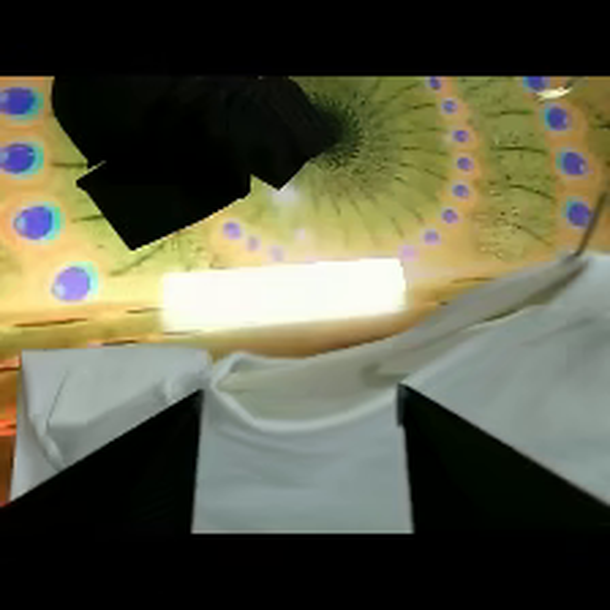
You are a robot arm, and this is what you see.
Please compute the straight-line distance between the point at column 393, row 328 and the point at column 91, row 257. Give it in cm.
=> Around 32 cm
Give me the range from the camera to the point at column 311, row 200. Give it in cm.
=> Around 73 cm
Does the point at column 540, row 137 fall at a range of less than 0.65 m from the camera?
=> No
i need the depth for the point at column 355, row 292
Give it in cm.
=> Around 70 cm
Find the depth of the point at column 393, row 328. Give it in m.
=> Around 0.69 m
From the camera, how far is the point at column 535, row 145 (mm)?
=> Around 828 mm
